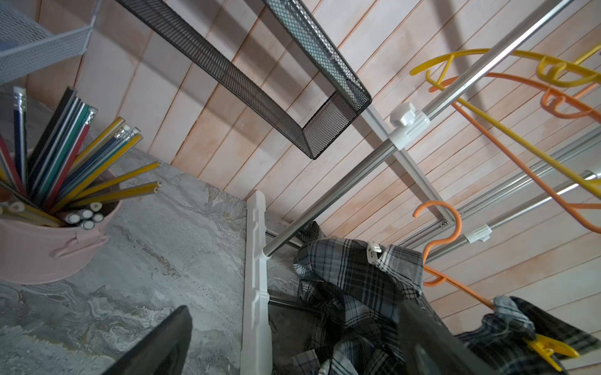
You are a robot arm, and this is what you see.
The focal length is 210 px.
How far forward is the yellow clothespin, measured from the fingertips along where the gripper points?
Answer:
About 7.1 cm
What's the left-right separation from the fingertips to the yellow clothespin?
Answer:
Right by 27.1 cm
